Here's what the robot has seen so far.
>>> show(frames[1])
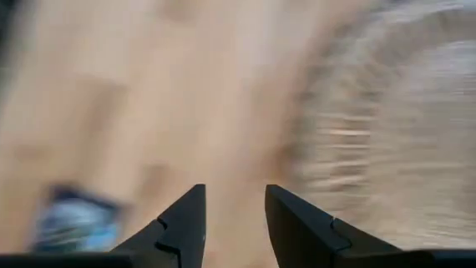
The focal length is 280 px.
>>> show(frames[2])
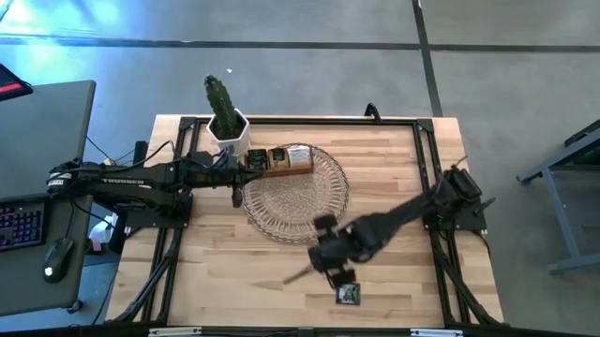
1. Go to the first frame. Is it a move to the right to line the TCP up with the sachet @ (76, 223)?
No
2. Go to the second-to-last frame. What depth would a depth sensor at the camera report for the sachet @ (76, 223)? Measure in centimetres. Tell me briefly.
22.7 centimeters, roughly.
